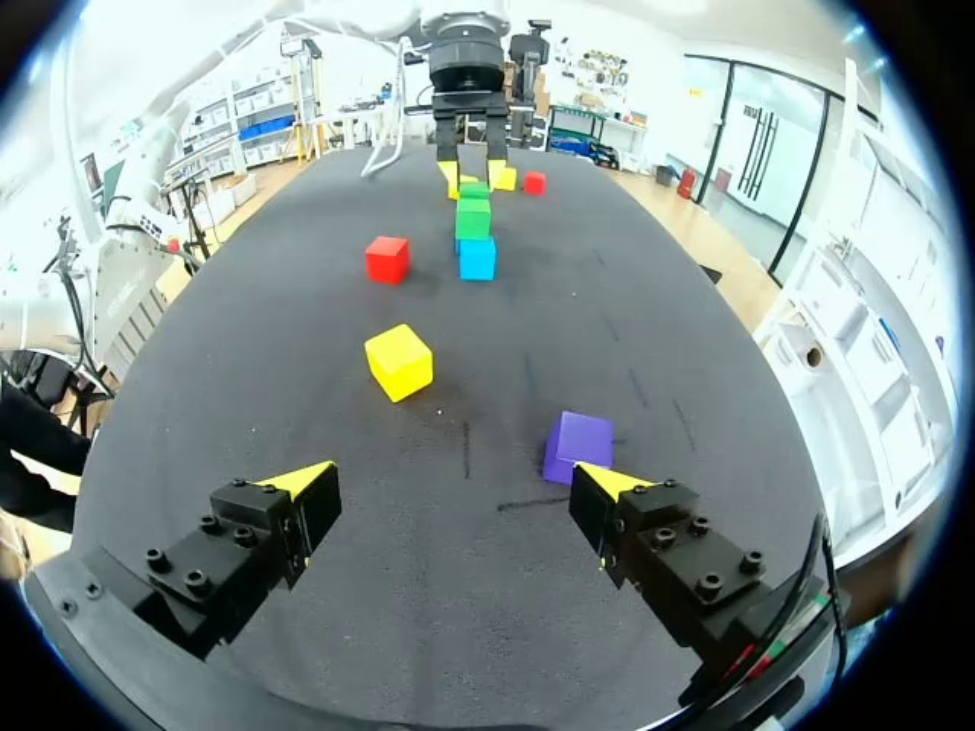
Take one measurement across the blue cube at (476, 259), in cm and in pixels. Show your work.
True size ≈ 3.5 cm
Edge pixels: (476, 239), (476, 279)
Size in pixels = 279 − 239 = 40 px
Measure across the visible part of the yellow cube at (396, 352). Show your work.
True size ≈ 4.0 cm
Edge pixels: (385, 332), (417, 389)
Size in pixels = √((417 − 385)² + (389 − 332)²) = 65 px
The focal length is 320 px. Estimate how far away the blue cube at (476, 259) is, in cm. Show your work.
Depth = focal length × true size / size in pixels = 320 × 3.5 / 40 = 28.0 cm
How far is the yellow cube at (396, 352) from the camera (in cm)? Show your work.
Depth = focal length × true size / size in pixels = 320 × 4.0 / 65 = 19.7 cm
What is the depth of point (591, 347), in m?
0.234
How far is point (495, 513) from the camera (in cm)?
15.3
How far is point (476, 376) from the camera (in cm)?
21.3
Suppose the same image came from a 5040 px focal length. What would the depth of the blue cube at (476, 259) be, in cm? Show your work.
Depth = focal length × true size / size in pixels = 5040 × 3.5 / 40 = 441.0 cm
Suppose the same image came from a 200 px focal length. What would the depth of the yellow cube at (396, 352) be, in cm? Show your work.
Depth = focal length × true size / size in pixels = 200 × 4.0 / 65 = 12.3 cm
